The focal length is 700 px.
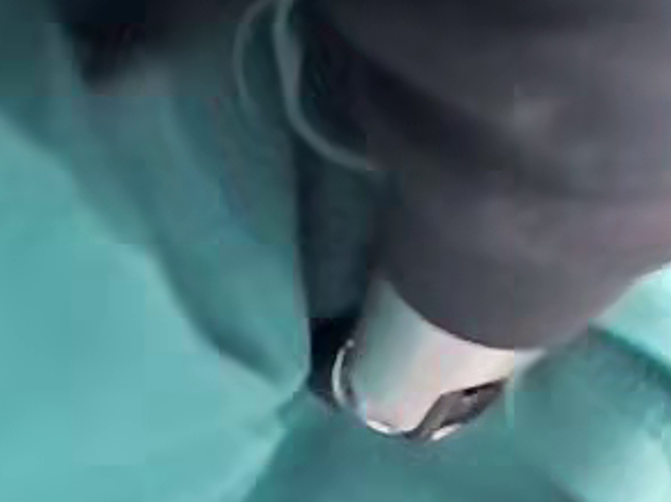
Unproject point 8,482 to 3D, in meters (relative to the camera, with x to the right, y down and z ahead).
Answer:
(-0.034, 0.024, 0.067)

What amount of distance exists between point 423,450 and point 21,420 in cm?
4.9

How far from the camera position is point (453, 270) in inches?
2.53

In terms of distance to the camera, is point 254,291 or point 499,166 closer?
point 499,166

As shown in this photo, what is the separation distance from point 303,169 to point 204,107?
0.038ft

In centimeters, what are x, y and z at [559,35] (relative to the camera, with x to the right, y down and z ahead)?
(1.3, -1.2, 4.7)

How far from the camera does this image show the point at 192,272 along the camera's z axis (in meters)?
0.07

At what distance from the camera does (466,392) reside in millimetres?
80

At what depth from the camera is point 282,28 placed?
67 mm

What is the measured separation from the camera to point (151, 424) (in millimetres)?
75

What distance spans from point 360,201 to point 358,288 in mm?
12

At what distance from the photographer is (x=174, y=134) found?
0.07 m

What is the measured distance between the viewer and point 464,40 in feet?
0.16

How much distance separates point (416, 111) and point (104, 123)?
3.1 cm

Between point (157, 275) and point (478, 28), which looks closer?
point (478, 28)

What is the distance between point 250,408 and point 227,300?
0.051 ft

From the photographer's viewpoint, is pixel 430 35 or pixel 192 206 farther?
pixel 192 206

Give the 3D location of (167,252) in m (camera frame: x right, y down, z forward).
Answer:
(-0.017, 0.000, 0.072)

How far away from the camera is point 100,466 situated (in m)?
0.07

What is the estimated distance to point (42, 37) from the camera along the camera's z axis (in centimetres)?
6.4

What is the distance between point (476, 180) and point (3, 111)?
42 mm
